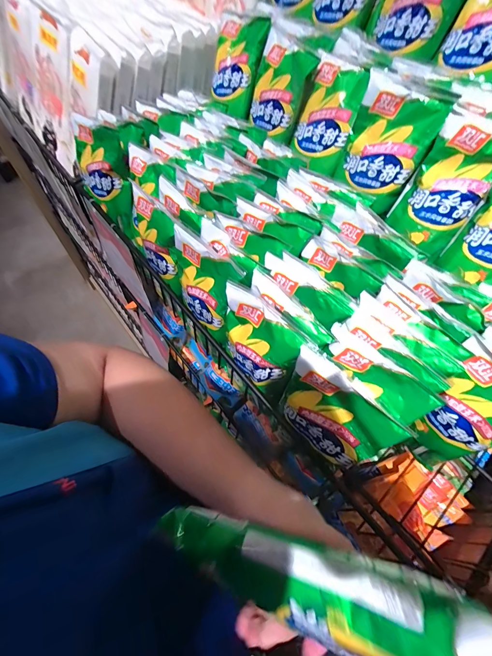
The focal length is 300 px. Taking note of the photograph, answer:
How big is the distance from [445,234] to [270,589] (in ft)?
1.328

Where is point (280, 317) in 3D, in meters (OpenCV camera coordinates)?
(0.032, -0.010, 0.283)

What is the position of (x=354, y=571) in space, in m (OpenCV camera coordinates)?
(0.052, 0.117, 0.142)

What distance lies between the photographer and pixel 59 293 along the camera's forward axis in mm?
1744

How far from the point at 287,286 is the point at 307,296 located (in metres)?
0.024

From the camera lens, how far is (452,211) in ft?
1.137

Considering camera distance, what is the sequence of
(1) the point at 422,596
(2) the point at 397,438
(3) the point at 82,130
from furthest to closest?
(3) the point at 82,130 > (2) the point at 397,438 > (1) the point at 422,596

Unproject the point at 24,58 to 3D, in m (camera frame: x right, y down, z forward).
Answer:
(-0.405, -0.492, 0.542)

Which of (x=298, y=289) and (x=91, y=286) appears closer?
(x=298, y=289)

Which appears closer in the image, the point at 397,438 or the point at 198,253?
the point at 397,438

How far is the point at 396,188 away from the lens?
1.239 feet

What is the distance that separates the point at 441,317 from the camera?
12.04 inches

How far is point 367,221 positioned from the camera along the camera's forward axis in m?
0.353

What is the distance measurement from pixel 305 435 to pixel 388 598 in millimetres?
194

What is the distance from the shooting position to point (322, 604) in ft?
0.468

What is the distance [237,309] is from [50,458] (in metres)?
0.201

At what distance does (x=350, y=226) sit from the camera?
0.372m

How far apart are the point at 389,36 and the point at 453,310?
371 mm

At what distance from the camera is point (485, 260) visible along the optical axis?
0.339 m

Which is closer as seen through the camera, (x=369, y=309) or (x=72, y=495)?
(x=72, y=495)

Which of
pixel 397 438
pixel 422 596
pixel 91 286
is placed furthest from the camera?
pixel 91 286

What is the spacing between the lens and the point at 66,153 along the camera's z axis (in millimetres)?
588

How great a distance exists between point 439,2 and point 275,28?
0.202 m
